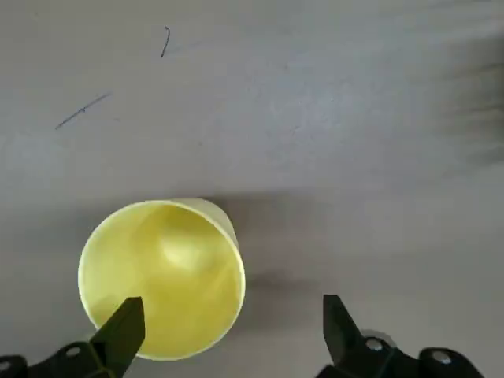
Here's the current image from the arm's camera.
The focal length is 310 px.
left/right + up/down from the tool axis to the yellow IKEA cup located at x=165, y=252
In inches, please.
Roughly 2.1 in left and 0.2 in up.
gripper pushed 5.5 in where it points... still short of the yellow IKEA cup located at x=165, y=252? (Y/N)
N.
